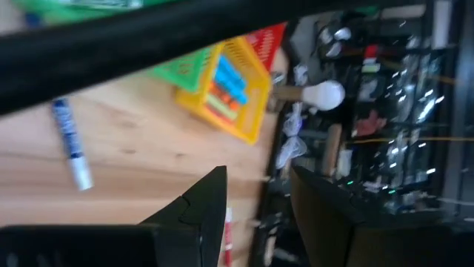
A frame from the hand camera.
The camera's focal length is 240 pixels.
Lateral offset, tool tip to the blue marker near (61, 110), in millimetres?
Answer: 150 millimetres left
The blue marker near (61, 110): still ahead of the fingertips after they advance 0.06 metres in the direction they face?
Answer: Yes
